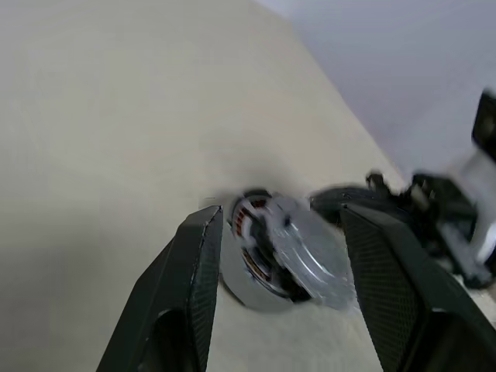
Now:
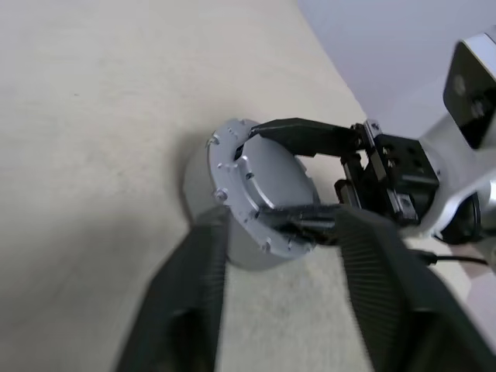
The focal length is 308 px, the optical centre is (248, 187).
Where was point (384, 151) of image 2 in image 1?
moved
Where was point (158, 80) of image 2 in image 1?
[224, 147]
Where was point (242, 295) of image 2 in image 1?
[291, 325]
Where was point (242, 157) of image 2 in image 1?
moved
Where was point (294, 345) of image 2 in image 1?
out of view
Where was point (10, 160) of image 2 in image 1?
[133, 204]
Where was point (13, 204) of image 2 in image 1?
[136, 237]
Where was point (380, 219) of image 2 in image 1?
on the gripper
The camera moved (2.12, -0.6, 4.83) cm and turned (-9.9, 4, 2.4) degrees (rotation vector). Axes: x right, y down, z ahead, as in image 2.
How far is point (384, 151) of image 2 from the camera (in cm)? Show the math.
In image 1: it moved, so can't triangulate
Depth by eye ≈ 17.2 cm
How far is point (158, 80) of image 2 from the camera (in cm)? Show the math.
In image 1: (224, 147)
Lens distortion: small
With the camera's turn undone = (224, 147) rotated by (9.9, -4, -2.4) degrees = (198, 92)
Disparity in x = 198 - 158 = 40 px
Pixels from centre = 198 - 248 = -50 px
Depth = (focal length * move right - pixels from centre * move ahead) / disparity = (308 * 2.12 - (-50) * 4.83) / 40 = (652.96 - (-241.5)) / 40 = 894.46 / 40 = 22.4 cm
